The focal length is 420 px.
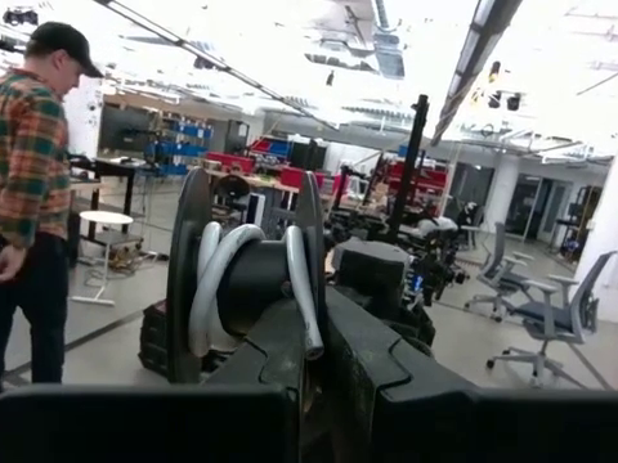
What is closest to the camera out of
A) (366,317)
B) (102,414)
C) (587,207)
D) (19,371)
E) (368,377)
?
(102,414)

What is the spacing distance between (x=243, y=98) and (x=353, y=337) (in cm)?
583.3

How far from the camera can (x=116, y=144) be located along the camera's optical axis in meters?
5.137

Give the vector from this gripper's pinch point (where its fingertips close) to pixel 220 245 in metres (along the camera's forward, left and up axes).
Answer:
(0.002, 0.025, 0.016)

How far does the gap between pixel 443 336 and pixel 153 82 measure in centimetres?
464.8

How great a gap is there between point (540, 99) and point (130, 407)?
5.799 metres

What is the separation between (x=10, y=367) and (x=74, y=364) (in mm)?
342

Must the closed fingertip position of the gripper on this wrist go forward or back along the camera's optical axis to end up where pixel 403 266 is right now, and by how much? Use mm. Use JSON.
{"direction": "forward", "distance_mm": 219}

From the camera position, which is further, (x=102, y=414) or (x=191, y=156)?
(x=191, y=156)

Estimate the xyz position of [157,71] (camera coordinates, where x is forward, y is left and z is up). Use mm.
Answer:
(5343, 2002, 2119)

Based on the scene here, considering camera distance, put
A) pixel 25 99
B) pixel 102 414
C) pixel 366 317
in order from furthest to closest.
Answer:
pixel 25 99 > pixel 366 317 > pixel 102 414

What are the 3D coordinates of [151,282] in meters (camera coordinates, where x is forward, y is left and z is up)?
(4.140, 1.620, -0.521)

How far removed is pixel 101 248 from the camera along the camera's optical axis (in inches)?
163.52

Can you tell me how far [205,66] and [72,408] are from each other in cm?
598.5

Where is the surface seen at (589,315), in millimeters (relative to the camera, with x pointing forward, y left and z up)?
(3419, -2177, -660)

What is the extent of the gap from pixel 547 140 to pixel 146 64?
5.012 m

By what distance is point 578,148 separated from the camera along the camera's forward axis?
494.5 cm

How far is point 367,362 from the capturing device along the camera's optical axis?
0.222 feet

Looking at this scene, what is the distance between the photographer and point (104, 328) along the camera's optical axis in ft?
9.823

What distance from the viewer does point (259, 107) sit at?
5.573 meters

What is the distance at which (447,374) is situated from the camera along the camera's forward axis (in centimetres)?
6.4

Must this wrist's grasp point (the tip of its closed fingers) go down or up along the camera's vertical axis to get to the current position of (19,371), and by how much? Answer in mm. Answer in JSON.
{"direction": "down", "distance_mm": 798}

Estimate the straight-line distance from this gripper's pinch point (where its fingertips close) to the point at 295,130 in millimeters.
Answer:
5658

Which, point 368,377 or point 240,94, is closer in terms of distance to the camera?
point 368,377

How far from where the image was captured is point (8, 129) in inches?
53.72

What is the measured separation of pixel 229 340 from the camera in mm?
109

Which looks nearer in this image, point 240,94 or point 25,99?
point 25,99
